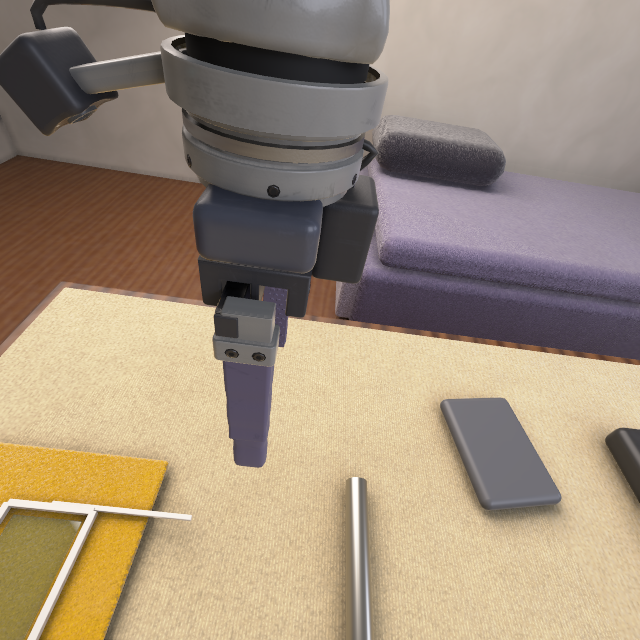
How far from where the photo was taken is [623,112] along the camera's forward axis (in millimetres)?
2253

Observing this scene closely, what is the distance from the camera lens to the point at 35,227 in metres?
2.035

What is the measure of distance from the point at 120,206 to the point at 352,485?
2488 millimetres

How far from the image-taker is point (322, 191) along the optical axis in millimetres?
113

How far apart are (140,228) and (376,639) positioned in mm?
2320

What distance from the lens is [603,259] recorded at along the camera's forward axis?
162.6cm

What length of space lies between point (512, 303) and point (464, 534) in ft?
4.501

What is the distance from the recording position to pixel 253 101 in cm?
8.9

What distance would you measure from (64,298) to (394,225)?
1.286 meters

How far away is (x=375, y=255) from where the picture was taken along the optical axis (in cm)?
164.5

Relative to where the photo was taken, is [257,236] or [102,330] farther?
[102,330]

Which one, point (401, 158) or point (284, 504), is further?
point (401, 158)

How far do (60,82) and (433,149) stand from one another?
2.092 m

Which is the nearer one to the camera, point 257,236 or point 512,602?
point 257,236

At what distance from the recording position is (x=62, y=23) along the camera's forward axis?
2.093 m

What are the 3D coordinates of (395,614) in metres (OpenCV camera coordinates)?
(0.087, 0.341, 0.408)

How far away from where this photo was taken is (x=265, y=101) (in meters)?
0.089

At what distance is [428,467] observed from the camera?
1.778 feet

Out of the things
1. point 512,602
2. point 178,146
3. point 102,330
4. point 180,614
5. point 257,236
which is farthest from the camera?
point 178,146

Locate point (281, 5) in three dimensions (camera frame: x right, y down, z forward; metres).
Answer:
(-0.009, -0.071, 0.079)

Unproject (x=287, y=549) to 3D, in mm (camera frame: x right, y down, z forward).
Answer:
(-41, 286, 439)

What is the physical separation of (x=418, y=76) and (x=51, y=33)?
259.8cm

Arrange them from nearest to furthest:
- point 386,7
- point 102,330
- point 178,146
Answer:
point 386,7, point 102,330, point 178,146
